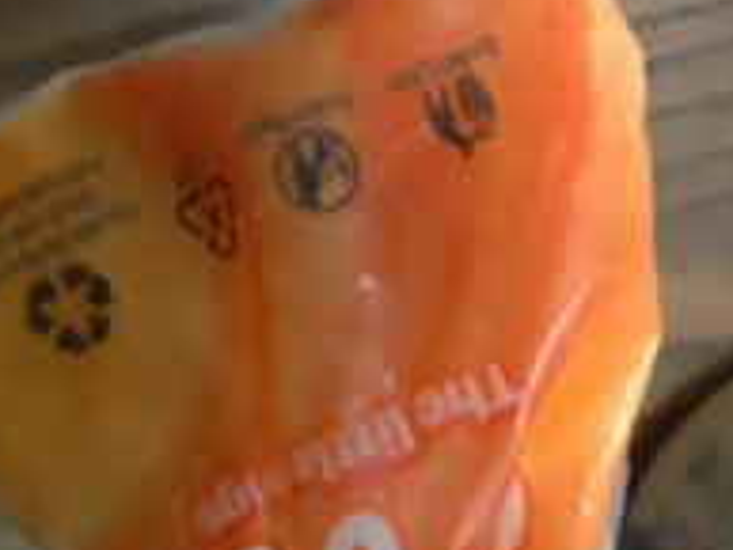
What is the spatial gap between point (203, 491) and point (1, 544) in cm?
10.6

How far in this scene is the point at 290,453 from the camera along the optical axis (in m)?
0.07

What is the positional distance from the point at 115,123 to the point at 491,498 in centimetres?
3.0

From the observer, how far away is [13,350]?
69 millimetres

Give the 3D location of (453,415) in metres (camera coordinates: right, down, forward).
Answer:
(0.005, 0.007, 0.068)

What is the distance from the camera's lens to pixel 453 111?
0.07m

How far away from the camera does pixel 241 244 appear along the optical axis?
6.9cm

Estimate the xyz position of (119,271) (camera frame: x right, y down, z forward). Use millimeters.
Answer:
(-14, 0, 69)

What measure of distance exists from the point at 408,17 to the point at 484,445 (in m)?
0.03

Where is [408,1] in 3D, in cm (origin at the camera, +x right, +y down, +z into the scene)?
(0.2, -1.6, 7.1)

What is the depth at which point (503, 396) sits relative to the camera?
6.8cm

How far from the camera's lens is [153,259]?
69 mm

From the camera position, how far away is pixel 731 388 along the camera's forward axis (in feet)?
0.58

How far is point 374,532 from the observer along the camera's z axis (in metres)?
0.07

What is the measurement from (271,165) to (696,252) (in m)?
0.11

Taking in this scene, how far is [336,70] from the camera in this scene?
2.77 inches
